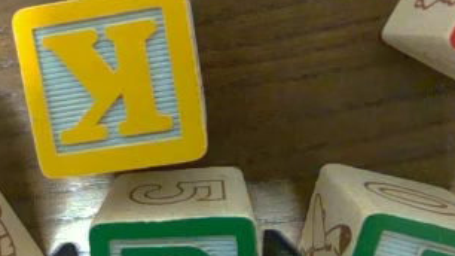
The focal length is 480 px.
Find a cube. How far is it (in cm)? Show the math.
Position in the image: (107, 52)
Edge pixels: (26, 98), (198, 68)
Apparent span = sqrt((198 - 26)^2 + (98 - 68)^2) = 175 px
Real span ≈ 3.0 cm
Depth = focal length * real span / apparent span = 480 * 3.0 / 175 = 8.2 cm
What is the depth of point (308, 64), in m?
0.108
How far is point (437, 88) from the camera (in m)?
0.107
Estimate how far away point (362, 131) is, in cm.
11.0
